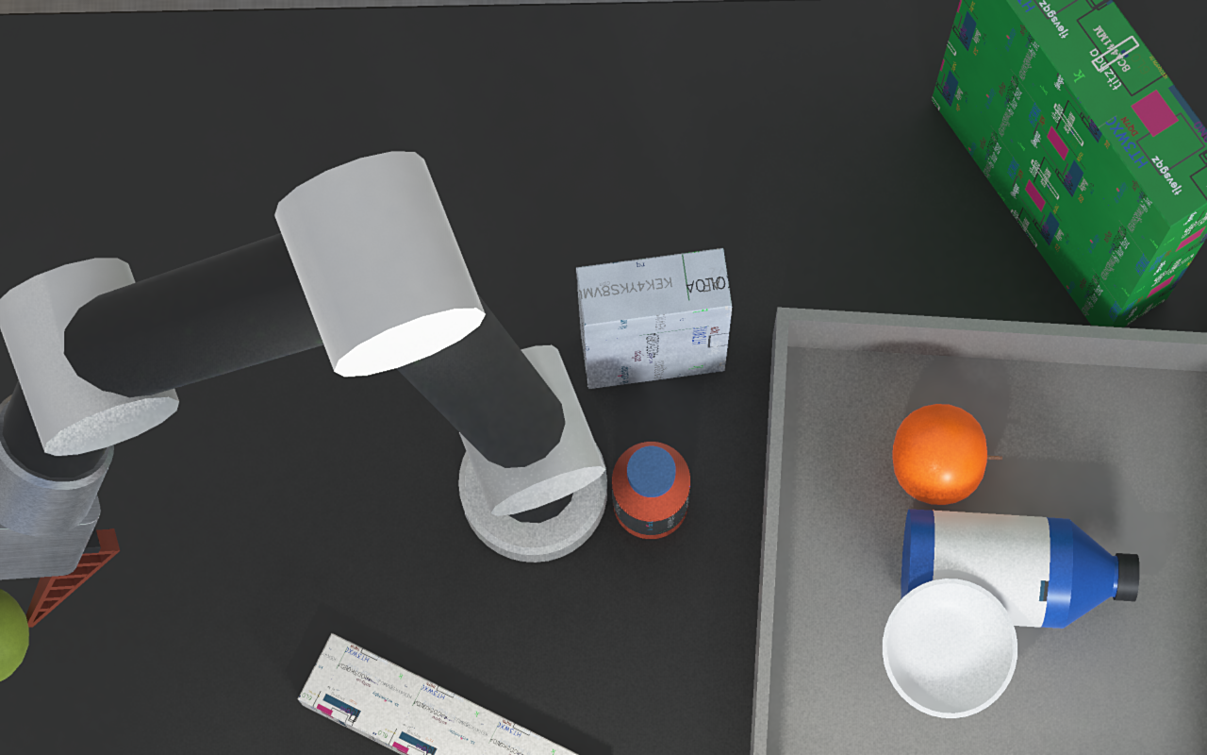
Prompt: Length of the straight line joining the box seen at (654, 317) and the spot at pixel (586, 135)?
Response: around 24 centimeters

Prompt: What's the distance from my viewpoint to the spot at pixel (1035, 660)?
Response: around 205 centimeters

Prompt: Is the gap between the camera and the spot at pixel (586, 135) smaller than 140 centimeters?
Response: no

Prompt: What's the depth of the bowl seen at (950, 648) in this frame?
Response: around 200 centimeters

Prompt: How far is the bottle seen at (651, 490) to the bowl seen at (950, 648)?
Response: around 21 centimeters

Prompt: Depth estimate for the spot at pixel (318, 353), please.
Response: around 210 centimeters

